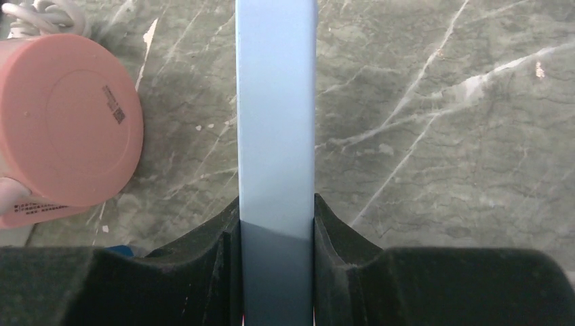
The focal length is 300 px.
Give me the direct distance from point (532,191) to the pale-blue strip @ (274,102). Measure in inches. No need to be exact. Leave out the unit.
6
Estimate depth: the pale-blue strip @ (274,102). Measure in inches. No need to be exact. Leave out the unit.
4
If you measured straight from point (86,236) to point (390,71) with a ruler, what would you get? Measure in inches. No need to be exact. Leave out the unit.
11
